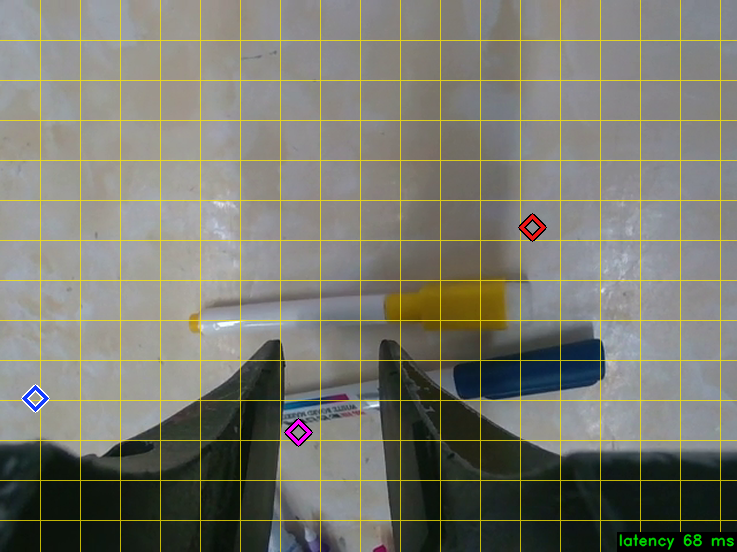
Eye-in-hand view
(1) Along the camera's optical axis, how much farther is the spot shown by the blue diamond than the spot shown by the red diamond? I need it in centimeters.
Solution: 7.3
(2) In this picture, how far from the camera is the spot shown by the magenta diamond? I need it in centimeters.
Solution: 18.1
